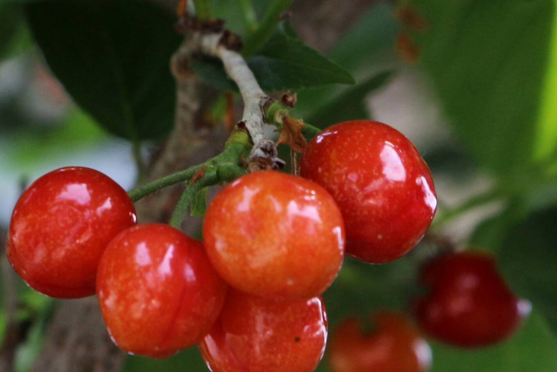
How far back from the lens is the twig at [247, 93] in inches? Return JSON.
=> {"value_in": 7.8}
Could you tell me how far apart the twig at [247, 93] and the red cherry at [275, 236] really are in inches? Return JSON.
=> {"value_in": 1.1}
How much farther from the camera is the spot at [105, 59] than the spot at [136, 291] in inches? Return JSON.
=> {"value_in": 4.1}
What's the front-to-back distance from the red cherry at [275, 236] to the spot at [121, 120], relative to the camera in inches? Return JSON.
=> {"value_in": 4.4}
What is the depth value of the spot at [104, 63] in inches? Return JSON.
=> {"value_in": 11.5}
